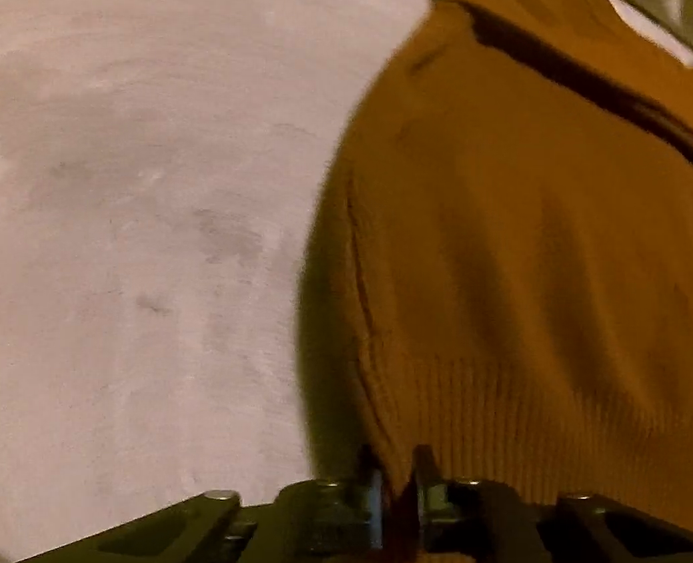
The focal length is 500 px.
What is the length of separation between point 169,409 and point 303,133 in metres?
0.124

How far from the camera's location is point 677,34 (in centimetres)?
48.2

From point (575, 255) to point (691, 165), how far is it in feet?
0.604

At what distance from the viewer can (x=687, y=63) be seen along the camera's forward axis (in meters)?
0.451

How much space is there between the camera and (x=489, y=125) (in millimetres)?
229

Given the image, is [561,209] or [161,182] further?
[561,209]

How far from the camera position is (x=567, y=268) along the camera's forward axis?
201mm

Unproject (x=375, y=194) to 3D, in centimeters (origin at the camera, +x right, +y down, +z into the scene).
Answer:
(1.0, -3.3, 18.5)

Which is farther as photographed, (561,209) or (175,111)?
(561,209)

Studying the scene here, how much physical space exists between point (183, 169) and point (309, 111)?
0.065 m

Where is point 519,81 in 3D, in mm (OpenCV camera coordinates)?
(96, -118, 260)

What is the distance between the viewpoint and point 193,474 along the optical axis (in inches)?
5.50

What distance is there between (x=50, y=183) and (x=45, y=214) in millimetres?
14

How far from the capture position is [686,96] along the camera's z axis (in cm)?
35.7

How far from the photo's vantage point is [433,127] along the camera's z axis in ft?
0.712

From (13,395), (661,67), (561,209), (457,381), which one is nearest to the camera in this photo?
(13,395)

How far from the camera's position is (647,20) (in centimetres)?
47.5

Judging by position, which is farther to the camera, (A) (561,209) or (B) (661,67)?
(B) (661,67)

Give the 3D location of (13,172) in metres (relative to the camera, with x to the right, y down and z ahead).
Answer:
(-0.130, -0.046, 0.160)

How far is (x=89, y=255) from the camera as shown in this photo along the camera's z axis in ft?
0.513

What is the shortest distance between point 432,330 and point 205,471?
0.091m

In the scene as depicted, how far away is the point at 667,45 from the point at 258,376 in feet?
1.941

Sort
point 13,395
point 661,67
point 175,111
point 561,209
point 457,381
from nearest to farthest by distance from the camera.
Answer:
point 13,395 < point 457,381 < point 175,111 < point 561,209 < point 661,67
